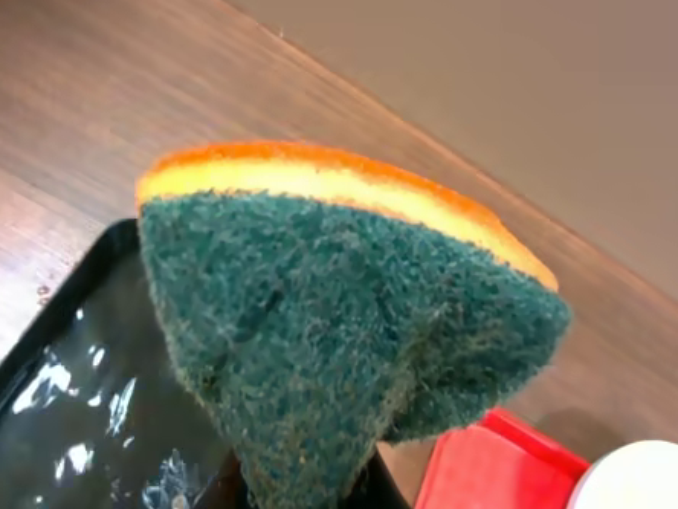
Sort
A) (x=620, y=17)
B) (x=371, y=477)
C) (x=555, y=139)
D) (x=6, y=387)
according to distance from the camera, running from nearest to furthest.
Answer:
(x=371, y=477)
(x=6, y=387)
(x=620, y=17)
(x=555, y=139)

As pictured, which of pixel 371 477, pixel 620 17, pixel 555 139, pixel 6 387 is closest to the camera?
pixel 371 477

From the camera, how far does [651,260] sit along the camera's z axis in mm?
523

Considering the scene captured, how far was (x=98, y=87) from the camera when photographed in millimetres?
405

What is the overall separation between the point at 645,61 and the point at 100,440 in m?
0.457

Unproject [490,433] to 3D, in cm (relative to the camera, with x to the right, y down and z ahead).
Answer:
(12.4, 14.6, 41.5)

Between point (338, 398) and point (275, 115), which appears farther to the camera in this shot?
point (275, 115)

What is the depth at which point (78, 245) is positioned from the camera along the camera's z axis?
1.166 ft

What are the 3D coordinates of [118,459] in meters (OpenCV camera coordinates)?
(-0.144, 0.134, 0.315)

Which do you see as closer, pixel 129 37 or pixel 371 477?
pixel 371 477

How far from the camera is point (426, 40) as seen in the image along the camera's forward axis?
41.8 cm

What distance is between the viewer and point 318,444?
0.215 ft

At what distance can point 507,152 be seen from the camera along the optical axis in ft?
1.586

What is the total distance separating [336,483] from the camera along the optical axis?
6.1 cm

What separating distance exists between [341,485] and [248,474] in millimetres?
13

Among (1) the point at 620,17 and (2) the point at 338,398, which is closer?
(2) the point at 338,398

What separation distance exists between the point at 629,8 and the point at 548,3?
0.050m

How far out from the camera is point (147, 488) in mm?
315

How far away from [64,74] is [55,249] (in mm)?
158

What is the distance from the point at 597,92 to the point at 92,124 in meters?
0.403

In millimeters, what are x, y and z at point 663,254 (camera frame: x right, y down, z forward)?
(321, 0, 510)

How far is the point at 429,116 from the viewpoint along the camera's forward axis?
48.8 centimetres

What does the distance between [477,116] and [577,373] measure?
25.4 centimetres
